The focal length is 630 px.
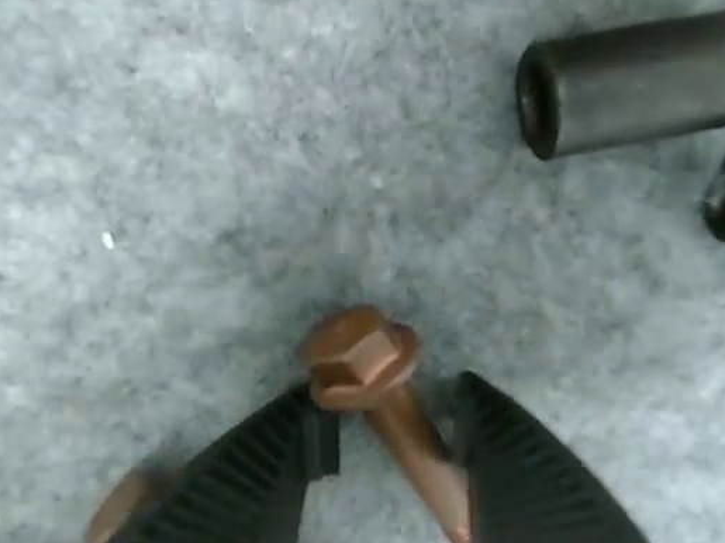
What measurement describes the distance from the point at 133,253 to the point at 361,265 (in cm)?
3.9

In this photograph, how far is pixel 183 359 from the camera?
0.115 meters

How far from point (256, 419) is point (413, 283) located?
0.037 metres

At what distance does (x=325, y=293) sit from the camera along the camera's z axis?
0.375 feet

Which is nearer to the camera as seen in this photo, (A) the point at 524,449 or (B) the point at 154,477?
(A) the point at 524,449

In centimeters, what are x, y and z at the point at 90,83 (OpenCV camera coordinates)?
(-4.2, -2.9, 10.0)

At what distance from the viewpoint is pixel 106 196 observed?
0.105 m

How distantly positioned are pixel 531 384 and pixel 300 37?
77 millimetres

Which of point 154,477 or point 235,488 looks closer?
point 235,488

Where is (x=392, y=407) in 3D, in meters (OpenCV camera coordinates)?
(0.005, 0.025, 0.115)

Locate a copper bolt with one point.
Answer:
[361, 358]

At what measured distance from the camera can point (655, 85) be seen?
93mm

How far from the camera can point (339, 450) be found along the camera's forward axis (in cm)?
11.4

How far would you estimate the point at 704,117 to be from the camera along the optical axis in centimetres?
9.7

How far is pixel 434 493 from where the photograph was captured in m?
0.116

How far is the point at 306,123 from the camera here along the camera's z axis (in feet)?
0.346

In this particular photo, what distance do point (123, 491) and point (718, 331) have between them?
0.119 m
